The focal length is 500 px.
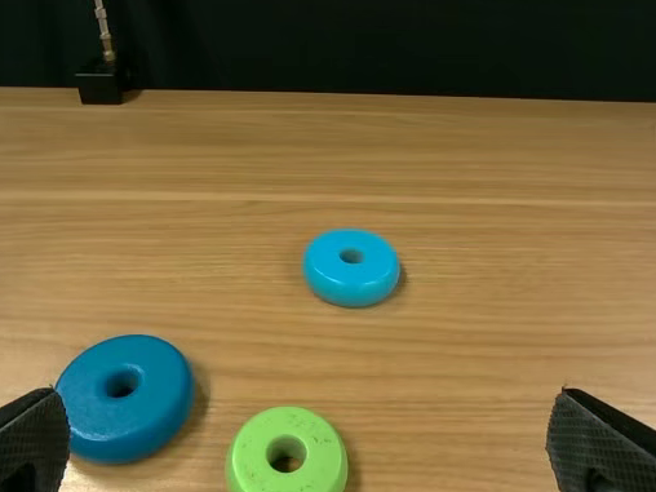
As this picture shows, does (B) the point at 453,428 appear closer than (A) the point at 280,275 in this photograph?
Yes

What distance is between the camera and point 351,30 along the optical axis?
64.5 cm

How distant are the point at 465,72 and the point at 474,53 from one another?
0.088 feet

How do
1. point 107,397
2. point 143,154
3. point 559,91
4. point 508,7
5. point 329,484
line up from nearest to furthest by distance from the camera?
point 329,484 → point 107,397 → point 143,154 → point 508,7 → point 559,91

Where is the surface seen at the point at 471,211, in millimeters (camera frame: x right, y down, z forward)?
(117, -28, 412)

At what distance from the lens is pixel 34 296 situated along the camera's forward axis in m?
0.312

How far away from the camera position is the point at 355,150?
48.6 cm

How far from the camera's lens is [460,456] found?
0.245 m

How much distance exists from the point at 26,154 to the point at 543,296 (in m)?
0.456

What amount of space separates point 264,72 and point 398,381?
0.523 meters

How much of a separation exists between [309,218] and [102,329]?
0.561 feet

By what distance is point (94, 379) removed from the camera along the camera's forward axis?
0.795 feet

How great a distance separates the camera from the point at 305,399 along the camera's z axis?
26.4 centimetres

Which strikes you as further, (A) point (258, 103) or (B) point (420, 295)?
(A) point (258, 103)

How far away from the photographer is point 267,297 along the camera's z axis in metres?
0.322

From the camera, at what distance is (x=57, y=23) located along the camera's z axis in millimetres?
634

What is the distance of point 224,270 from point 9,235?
16.7 cm

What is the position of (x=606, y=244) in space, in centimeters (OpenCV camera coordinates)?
(20.9, -0.1, 38.5)

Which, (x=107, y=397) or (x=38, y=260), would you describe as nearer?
(x=107, y=397)

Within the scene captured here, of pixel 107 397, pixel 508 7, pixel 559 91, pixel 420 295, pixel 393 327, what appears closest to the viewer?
pixel 107 397

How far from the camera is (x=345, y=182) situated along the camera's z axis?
43.9 centimetres

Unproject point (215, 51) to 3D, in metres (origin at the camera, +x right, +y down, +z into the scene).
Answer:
(-0.152, -0.263, 0.661)

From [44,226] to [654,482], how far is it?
39.8 cm
